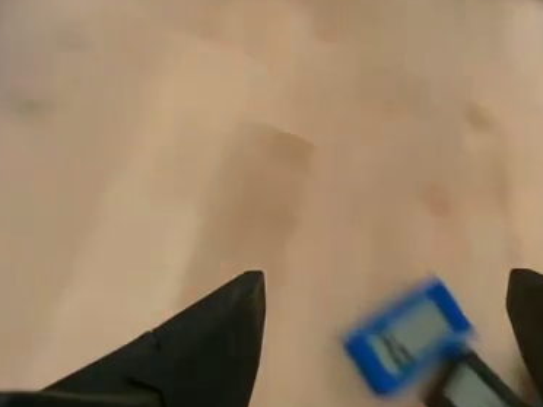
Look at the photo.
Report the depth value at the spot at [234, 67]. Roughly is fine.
30 centimeters.
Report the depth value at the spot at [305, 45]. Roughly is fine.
32 centimeters.
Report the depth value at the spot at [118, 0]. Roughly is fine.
30 centimeters.
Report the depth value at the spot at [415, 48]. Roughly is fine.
34 centimeters.
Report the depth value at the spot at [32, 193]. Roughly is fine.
24 centimeters.
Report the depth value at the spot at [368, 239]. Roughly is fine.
26 centimeters.
